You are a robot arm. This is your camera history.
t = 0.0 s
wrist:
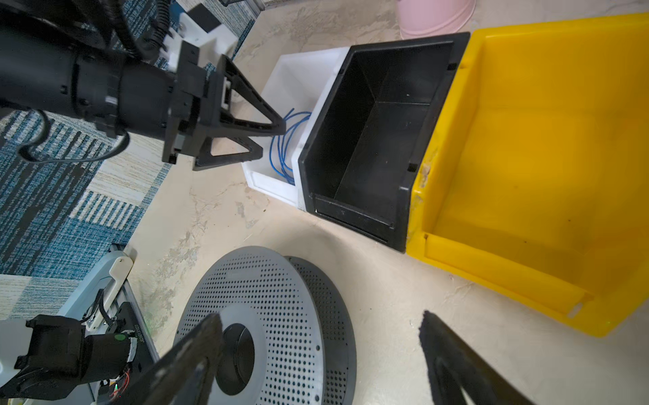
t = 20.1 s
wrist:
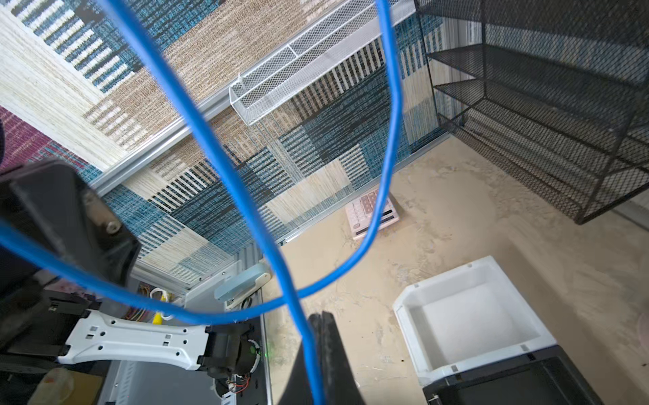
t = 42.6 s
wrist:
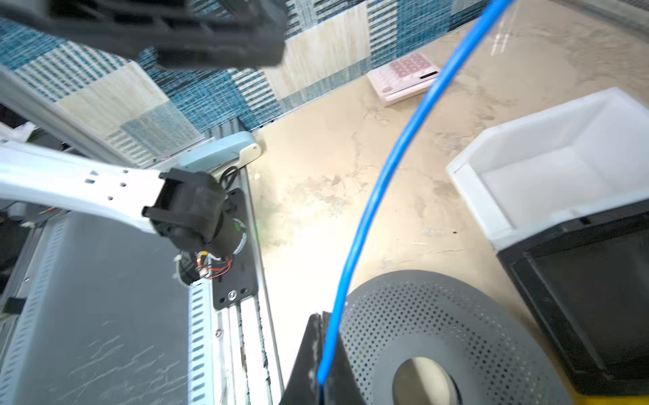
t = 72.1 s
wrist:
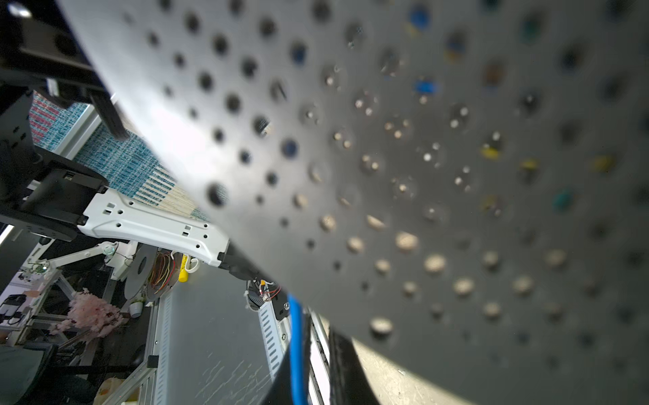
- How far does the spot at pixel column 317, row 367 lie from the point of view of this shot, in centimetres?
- 36.8 centimeters
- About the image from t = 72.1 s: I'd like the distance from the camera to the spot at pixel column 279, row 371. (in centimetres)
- 6.5 centimeters
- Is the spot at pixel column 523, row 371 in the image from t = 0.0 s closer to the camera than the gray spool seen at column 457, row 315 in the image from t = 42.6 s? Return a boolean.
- True
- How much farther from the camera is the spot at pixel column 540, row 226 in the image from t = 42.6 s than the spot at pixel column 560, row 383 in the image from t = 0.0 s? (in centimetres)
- 7.0 centimeters
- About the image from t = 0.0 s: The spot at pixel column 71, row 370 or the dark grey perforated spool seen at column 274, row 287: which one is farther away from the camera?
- The spot at pixel column 71, row 370
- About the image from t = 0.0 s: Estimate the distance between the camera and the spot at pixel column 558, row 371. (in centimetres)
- 15.9 centimeters
